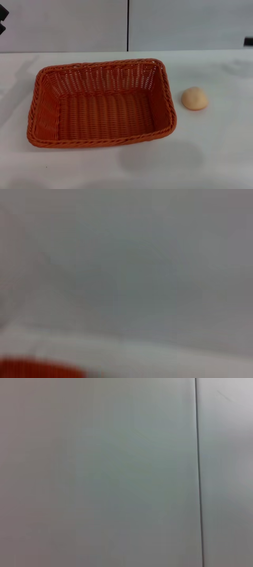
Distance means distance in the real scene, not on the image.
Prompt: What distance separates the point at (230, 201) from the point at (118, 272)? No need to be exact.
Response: 8 inches.

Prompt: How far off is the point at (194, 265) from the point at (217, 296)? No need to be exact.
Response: 3 inches.

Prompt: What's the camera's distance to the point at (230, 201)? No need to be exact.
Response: 12 inches.

